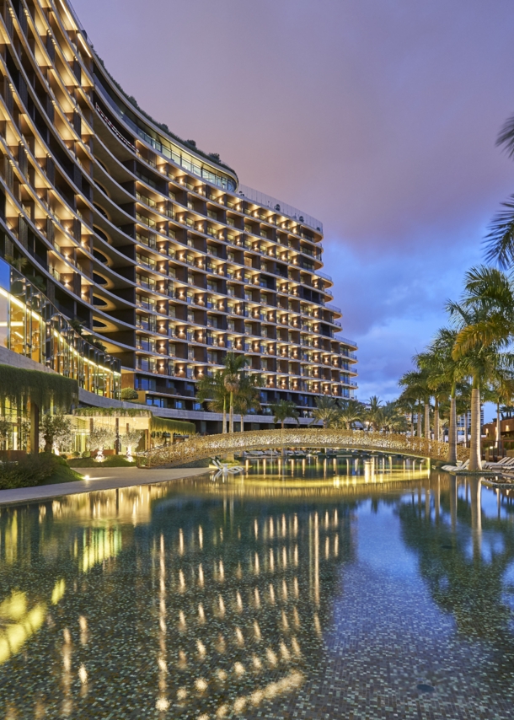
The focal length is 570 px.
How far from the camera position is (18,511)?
59.9ft

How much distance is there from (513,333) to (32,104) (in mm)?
42644

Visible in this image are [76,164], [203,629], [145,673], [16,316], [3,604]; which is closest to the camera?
[145,673]

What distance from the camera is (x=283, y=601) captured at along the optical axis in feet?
25.1

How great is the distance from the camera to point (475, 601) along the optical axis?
24.9 feet

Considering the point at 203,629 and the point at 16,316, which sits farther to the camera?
the point at 16,316

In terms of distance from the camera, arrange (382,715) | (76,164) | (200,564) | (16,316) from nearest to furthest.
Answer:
(382,715), (200,564), (16,316), (76,164)

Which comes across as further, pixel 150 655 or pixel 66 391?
pixel 66 391

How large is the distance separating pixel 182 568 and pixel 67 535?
4666 mm

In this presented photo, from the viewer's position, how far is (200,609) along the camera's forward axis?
7285mm

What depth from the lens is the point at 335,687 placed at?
488 centimetres

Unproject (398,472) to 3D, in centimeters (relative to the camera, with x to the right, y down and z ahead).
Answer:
(967, 770, 3931)

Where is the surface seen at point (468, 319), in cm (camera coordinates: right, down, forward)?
(1241, -239, 3362)

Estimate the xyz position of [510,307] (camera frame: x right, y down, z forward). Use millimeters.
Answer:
(8236, -1713, 18672)

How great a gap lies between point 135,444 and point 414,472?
2507cm

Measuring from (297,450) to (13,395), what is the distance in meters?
57.2

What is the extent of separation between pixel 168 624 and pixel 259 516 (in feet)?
32.6

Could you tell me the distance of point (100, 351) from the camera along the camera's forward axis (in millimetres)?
56656

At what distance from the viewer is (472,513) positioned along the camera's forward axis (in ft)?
56.5

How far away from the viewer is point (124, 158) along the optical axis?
3095 inches

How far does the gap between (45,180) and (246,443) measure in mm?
27038

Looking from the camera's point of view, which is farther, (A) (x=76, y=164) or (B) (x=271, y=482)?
(A) (x=76, y=164)

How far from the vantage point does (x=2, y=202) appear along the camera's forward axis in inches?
1526
